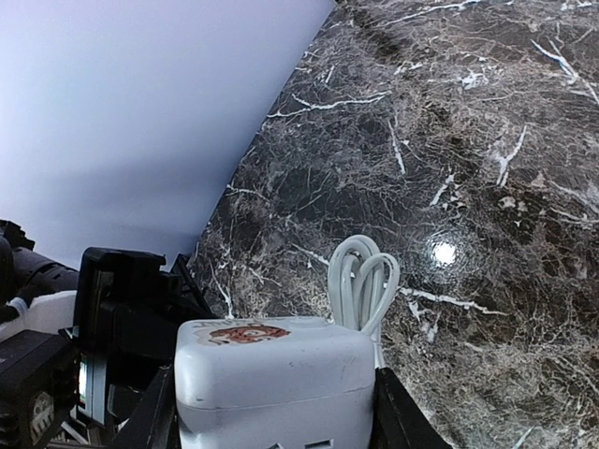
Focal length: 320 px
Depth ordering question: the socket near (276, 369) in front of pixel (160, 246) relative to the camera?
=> Yes
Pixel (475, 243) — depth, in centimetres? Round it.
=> 25 centimetres
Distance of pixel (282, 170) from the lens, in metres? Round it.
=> 0.51 metres
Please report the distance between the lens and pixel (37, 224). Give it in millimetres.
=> 481 millimetres
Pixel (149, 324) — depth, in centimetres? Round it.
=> 14 centimetres
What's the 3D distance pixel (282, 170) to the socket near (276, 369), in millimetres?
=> 452 millimetres
